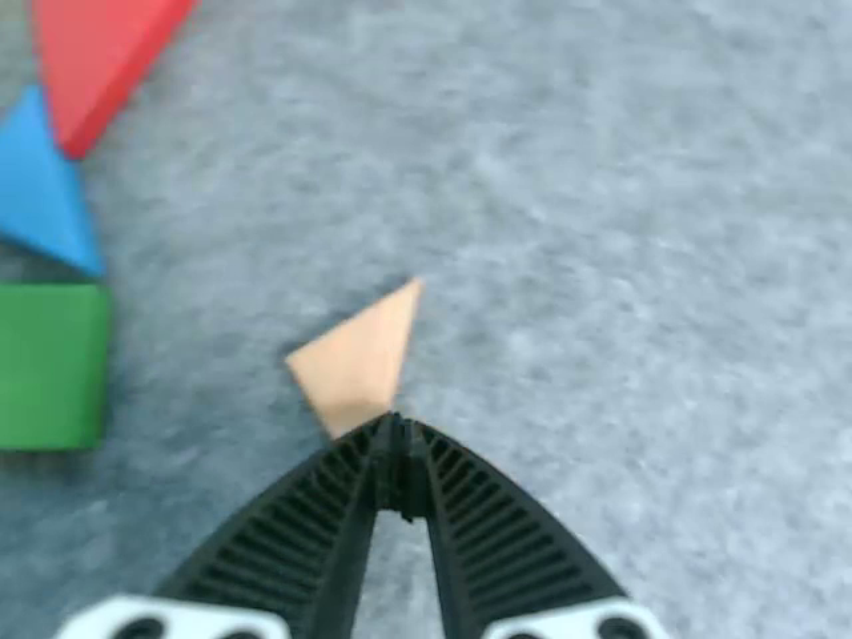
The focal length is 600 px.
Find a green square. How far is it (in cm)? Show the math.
Location: (55, 326)
Edge pixels: (55, 285), (55, 449)
Size in pixels = 449 - 285 = 164 px
True size ≈ 3.5 cm
Depth = focal length × true size / size in pixels = 600 × 3.5 / 164 = 12.8 cm
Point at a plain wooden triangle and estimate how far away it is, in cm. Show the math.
Location: (348, 372)
Edge pixels: (350, 319), (395, 391)
Size in pixels = √((395 - 350)² + (391 - 319)²) = 85 px
True size ≈ 1.8 cm
Depth = focal length × true size / size in pixels = 600 × 1.8 / 85 = 12.7 cm
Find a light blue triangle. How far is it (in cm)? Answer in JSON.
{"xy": [45, 218], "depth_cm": 12.9}
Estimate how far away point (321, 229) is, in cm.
14.2
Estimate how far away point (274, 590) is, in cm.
7.9
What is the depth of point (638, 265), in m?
0.143
